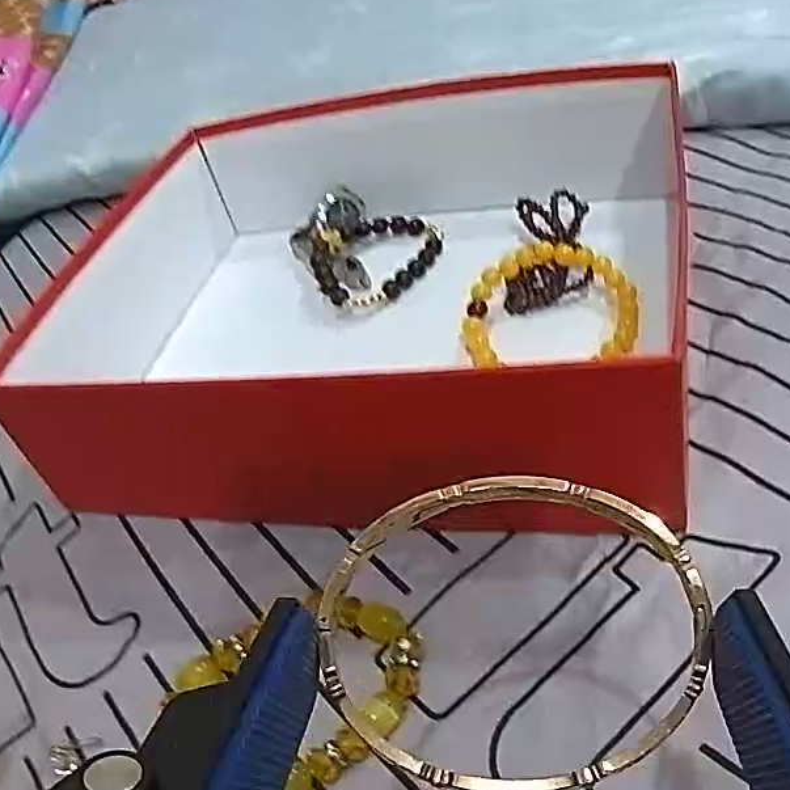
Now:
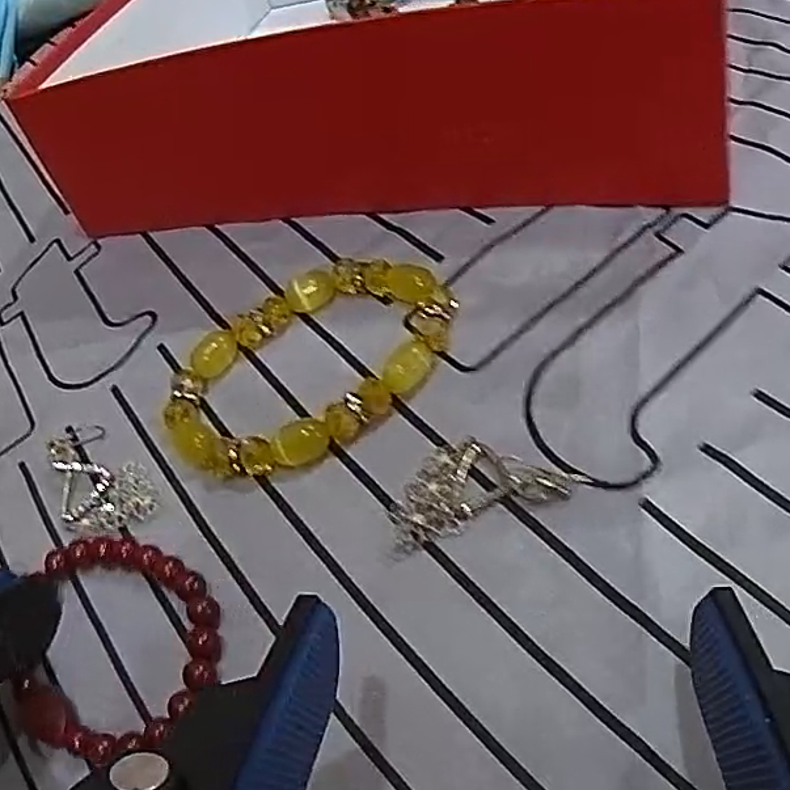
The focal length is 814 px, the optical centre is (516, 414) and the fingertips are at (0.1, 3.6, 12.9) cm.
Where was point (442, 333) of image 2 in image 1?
[412, 679]
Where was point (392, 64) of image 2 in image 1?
[355, 412]
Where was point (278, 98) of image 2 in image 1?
[242, 429]
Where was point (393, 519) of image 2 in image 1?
out of view
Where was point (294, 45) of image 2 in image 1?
[256, 388]
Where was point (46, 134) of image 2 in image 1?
[16, 424]
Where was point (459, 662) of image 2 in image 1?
out of view
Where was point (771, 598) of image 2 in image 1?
out of view
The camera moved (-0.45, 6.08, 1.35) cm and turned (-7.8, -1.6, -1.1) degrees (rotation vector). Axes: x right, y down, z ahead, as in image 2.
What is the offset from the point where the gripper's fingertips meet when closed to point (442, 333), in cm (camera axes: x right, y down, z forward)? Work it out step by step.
Match in image 1: (412, 679)
Lens distortion: small
Corrected for the turn = (412, 679) rotated by (7.8, 1.6, 1.1) degrees = (434, 559)
Disparity in y = 559 - 333 = 226 px
Pixels from centre = 559 - 414 = 145 px
Depth = (focal length × move down - pixels from centre × move ahead) / disparity = (814 × 6.08 - 145 × 1.35) / 226 = (4949.12 - 195.75) / 226 = 4753.37 / 226 = 21.0 cm
Right of the camera = (x - centre x) × depth / focal length = (442 - 516) × 21.0 / 814 = -1.9 cm
Down from the camera = (y - centre y) × depth / focal length = (333 - 414) × 21.0 / 814 = -2.1 cm
From the fingertips = (right, down, depth) - fingertips = (-1.9, -2.1, 21.0) - (0.1, 3.6, 12.9) = (-2.0, -5.7, 8.1) cm
Is that point where the fingertips would close? no
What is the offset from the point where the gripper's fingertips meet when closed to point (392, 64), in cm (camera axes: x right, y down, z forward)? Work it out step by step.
Match in image 1: (355, 412)
Lens distortion: too large to triangulate
Depth by eye ≈ 19.1 cm
Right of the camera ≈ -3.1 cm
Down from the camera ≈ -8.8 cm
From the fingertips = (right, down, depth) - fingertips = (-3.1, -8.8, 19.1) - (0.1, 3.6, 12.9) = (-3.2, -12.4, 6.2) cm
Is that point where the fingertips would close? no
